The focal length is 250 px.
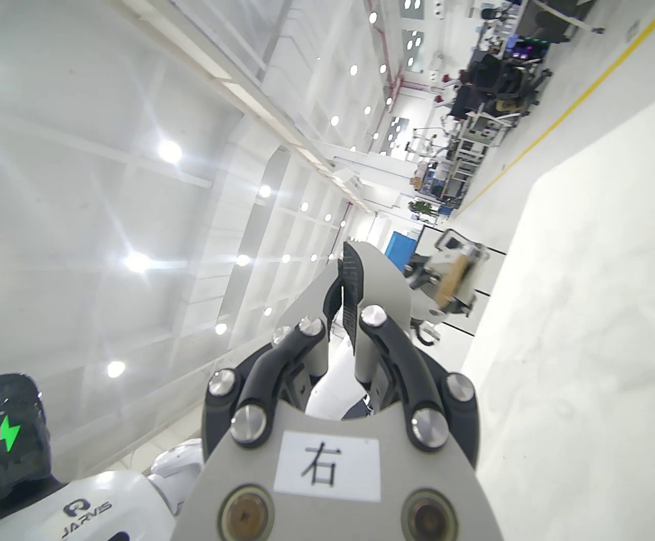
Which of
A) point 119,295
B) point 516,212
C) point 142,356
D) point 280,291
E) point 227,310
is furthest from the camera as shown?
point 280,291

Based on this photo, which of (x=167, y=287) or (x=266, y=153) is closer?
(x=167, y=287)

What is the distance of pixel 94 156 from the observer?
8.750 feet

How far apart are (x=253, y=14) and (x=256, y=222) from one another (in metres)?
3.372

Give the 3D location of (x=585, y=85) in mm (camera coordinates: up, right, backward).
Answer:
(1420, 2163, -1833)

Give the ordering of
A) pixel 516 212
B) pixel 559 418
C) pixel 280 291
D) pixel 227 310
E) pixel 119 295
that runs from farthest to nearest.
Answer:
pixel 280 291 → pixel 227 310 → pixel 119 295 → pixel 516 212 → pixel 559 418

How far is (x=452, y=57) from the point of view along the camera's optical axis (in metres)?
5.868

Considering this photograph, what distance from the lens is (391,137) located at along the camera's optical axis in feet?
22.545

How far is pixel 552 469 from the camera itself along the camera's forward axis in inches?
8.04

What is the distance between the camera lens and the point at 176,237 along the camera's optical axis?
3.761 meters

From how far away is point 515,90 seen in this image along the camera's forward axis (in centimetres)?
327.9

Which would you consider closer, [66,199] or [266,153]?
[66,199]

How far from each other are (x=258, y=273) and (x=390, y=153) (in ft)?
15.963

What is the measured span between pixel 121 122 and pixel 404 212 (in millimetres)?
5913

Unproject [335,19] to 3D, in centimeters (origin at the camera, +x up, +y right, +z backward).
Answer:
(451.1, 12.6, -448.1)

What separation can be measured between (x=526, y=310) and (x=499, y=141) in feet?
18.219

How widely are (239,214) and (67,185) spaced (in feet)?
7.637

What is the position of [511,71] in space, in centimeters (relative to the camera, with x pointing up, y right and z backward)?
(256.0, 255.7, -321.6)

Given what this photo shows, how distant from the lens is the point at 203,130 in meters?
3.598

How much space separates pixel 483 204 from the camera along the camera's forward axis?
412.8cm

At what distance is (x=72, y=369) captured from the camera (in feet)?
9.887

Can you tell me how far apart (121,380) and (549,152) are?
20.908 feet

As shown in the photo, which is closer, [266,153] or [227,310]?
[266,153]
